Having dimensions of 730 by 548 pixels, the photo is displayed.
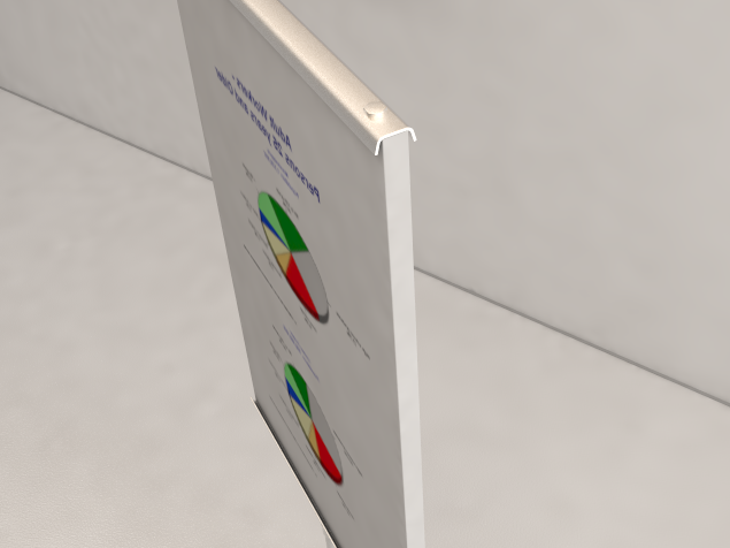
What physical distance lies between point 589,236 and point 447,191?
0.52m

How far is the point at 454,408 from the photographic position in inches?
134

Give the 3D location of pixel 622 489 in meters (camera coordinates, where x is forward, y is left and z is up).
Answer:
(3.14, -0.76, -0.64)

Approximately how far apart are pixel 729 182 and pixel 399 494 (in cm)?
185

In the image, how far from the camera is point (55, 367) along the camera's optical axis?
3623 millimetres

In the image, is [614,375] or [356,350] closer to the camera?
[356,350]

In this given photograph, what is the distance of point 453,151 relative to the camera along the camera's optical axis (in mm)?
3410

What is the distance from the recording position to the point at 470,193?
11.4 ft

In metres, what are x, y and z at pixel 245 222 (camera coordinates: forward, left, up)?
(1.61, 0.19, 0.08)

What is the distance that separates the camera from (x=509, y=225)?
11.4ft

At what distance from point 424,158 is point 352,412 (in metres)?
2.18

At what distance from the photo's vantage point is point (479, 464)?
3.23m

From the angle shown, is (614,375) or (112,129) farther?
(112,129)

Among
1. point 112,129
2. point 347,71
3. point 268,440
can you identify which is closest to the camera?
point 347,71

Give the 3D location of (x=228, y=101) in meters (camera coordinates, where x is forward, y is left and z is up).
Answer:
(1.43, 0.19, 0.24)

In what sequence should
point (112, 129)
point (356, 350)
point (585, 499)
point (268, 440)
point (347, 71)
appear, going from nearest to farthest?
point (347, 71) < point (356, 350) < point (585, 499) < point (268, 440) < point (112, 129)

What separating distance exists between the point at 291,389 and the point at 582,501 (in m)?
1.64

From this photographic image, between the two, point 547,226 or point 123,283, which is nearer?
point 547,226

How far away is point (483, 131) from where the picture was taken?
328 centimetres

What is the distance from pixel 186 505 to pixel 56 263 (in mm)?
1354

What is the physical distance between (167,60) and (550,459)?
2161 mm

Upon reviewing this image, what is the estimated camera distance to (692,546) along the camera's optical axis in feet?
9.82

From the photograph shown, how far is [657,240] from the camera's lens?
10.3ft
